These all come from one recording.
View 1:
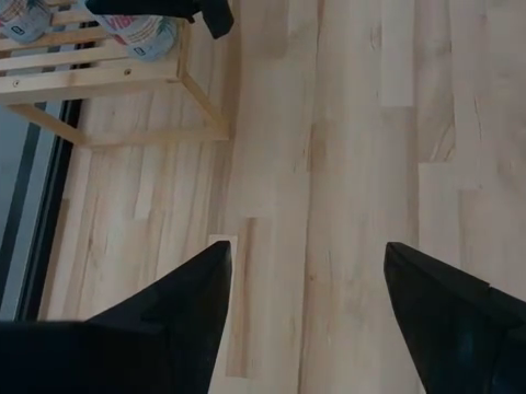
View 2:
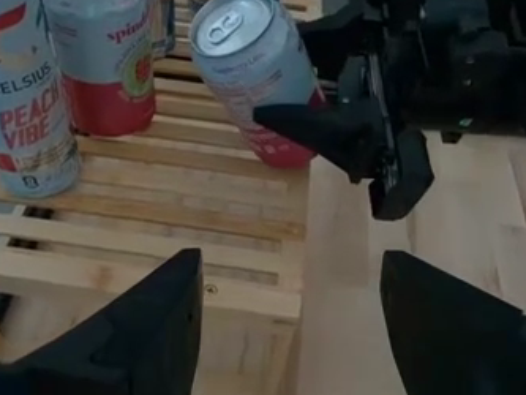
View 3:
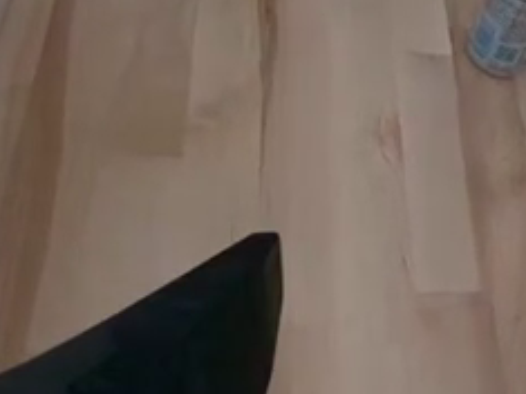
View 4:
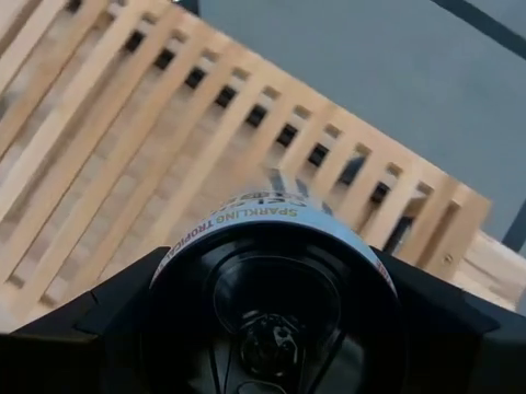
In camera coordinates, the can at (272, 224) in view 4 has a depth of 76 millimeters.
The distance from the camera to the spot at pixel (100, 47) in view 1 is 389 millimeters.
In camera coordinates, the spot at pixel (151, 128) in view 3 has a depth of 471 millimeters.
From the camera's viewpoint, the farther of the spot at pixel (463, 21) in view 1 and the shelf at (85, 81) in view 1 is the spot at pixel (463, 21) in view 1.
